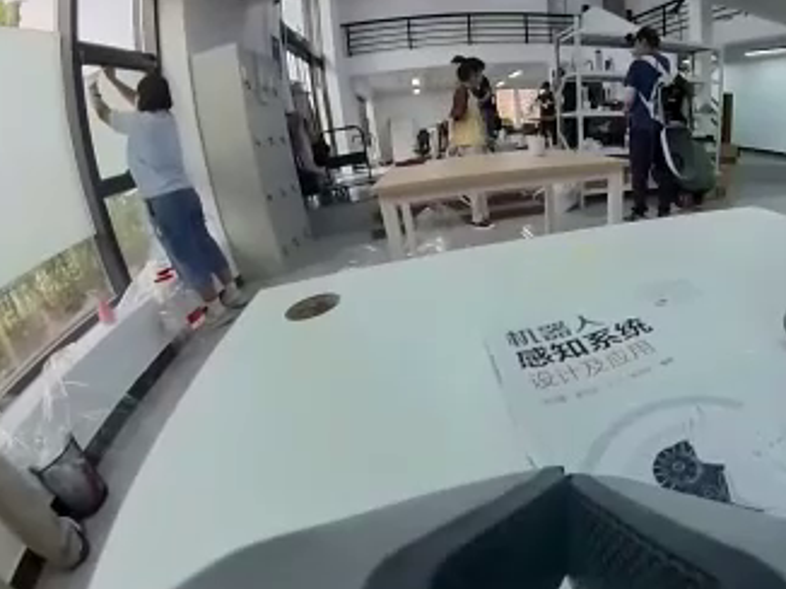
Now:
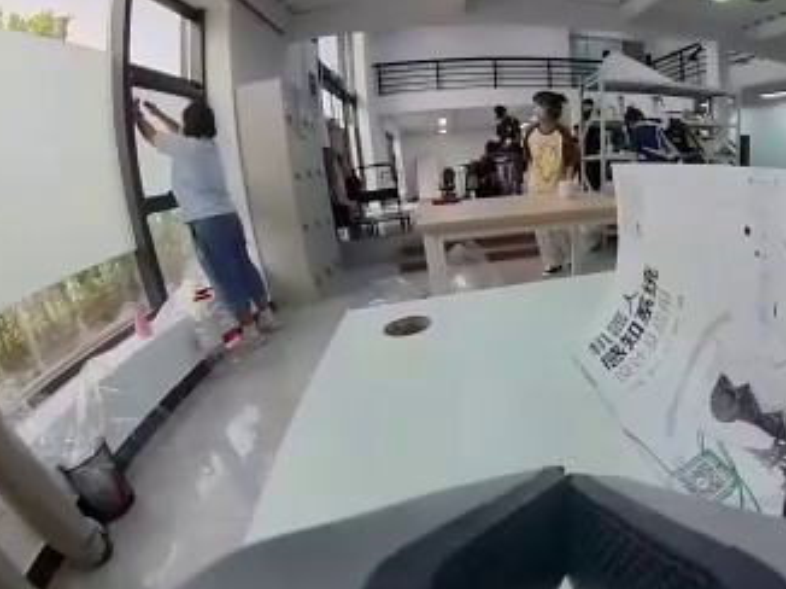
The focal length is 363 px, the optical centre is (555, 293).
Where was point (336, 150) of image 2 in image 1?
[301, 115]
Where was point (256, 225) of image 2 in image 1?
[219, 199]
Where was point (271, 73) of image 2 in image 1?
[227, 39]
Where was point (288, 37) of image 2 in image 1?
[246, 0]
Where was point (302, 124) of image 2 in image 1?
[262, 89]
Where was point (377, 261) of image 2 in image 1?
[347, 229]
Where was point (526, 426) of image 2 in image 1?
[406, 446]
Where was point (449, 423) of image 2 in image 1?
[317, 439]
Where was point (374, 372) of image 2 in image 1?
[259, 368]
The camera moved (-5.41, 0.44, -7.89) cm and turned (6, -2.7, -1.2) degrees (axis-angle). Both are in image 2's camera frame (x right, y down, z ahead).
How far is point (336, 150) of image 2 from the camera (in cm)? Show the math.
Same point in image 1: (301, 115)
Lens distortion: too large to triangulate
Depth ≈ 372.3 cm
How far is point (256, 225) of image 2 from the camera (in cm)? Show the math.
Same point in image 1: (219, 199)
Lens distortion: too large to triangulate
Depth ≈ 238.8 cm
